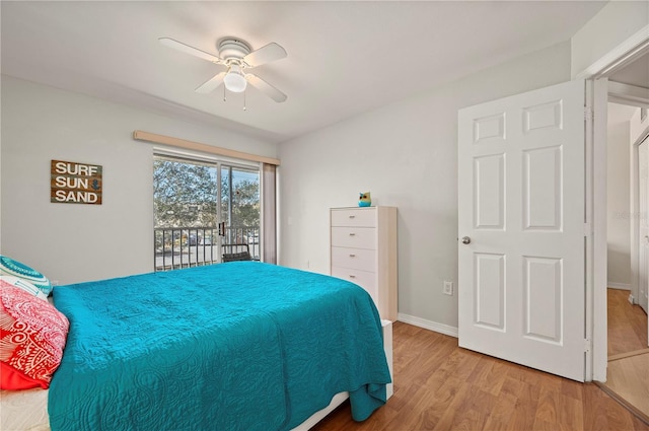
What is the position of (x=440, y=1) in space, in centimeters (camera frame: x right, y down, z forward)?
(70, -130, 162)

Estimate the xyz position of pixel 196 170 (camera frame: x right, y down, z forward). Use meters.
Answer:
(-1.84, -0.64, 3.84)

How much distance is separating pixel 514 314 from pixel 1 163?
4471mm

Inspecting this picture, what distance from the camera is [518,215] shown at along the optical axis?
2.02 metres

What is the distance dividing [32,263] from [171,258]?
60.9 inches

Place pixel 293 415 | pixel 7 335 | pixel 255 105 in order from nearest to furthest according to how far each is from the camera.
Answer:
pixel 7 335 < pixel 293 415 < pixel 255 105

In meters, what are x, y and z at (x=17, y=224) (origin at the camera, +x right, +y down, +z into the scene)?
(-2.80, 0.08, 2.44)

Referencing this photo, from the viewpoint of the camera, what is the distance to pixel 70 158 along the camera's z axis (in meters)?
2.69

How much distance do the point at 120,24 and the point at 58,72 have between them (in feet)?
3.71

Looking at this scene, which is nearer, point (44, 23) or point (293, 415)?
point (293, 415)

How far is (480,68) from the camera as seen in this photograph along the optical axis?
7.77ft

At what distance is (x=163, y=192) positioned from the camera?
11.6 feet

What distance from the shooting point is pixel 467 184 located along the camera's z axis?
2.26 m

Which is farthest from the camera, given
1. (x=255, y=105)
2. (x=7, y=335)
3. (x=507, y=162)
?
(x=255, y=105)

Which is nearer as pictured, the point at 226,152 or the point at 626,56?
the point at 626,56

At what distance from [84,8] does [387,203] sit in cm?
288

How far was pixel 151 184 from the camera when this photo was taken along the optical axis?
324cm

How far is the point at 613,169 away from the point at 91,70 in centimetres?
600

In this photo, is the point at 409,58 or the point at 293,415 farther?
the point at 409,58

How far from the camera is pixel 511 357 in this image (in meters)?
2.02

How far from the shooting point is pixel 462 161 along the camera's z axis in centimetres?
229

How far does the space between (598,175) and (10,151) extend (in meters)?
4.70

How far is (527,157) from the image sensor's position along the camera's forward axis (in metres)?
1.98
